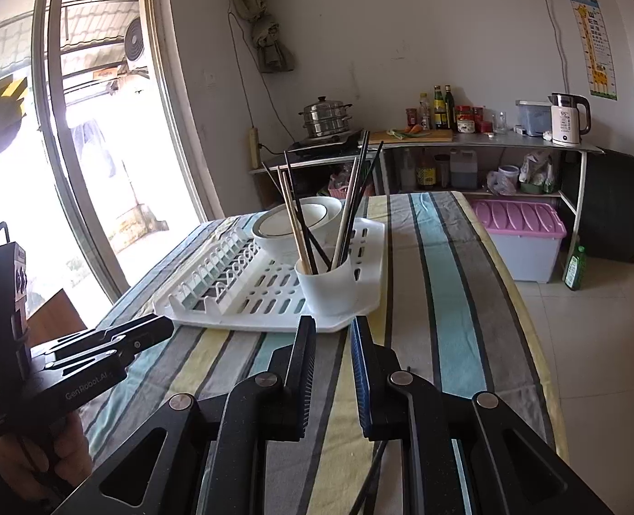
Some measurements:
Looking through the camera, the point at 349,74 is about 1442 millimeters away.
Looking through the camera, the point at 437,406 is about 63 millimeters away.
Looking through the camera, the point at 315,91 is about 1576 millimeters away.
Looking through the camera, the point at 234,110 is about 1350 millimeters away.
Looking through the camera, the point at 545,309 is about 986 millimeters away.
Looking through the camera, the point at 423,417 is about 60 millimeters away.
